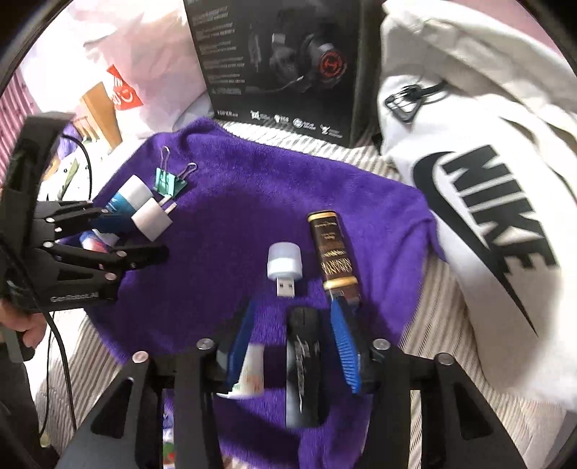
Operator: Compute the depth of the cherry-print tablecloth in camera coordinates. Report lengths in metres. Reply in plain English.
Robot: I can't spot any cherry-print tablecloth.
Operator: Straight-line distance, the surface at column 392, row 230 to the little USB lamp near column 284, row 265? Report lengths in metres. Reply in plain English.
Robot: approx 0.082 meters
Operator: Point to a dark brown stick.
Robot: column 332, row 253
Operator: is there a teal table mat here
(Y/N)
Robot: N
Operator: what is distance of the surface at column 347, row 217 to the camera
Report lengths in metres. Reply in plain English.
Robot: Looks like 0.176 meters.
Operator: I'd like the distance from the camera to the surface at column 242, row 429. Report lengths in metres. Reply in plain English.
Robot: I'd estimate 0.105 meters.
